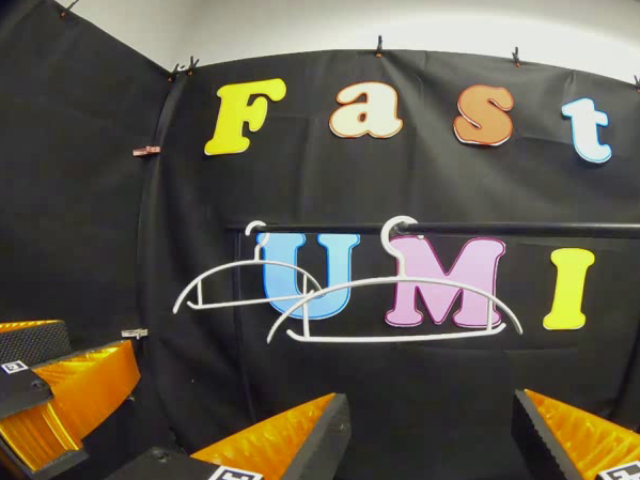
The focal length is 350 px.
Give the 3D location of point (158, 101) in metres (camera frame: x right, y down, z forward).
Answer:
(-0.700, -0.605, 1.158)

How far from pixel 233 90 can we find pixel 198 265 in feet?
2.25

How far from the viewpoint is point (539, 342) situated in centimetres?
80.4

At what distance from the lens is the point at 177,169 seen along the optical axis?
113.2 cm

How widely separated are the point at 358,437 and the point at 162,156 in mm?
1271

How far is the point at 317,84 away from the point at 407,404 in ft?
3.92

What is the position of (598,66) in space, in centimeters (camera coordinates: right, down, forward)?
(111.4, -90.2, 92.4)

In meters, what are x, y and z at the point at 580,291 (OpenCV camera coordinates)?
(0.755, 0.177, 0.781)

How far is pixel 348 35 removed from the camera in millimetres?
1246

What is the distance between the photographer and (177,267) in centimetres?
111.3

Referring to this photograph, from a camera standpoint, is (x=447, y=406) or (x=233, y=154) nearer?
(x=447, y=406)

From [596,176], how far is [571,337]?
0.62 m

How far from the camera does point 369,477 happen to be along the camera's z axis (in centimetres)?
93.6

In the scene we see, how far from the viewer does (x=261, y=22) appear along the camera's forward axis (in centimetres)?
134.6

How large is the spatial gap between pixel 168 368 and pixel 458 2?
2.17 meters

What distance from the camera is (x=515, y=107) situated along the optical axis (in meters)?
0.93

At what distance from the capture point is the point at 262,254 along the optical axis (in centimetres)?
106.3

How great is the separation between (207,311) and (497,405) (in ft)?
3.21

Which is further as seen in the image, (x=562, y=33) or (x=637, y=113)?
(x=562, y=33)

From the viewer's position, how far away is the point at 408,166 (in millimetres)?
982
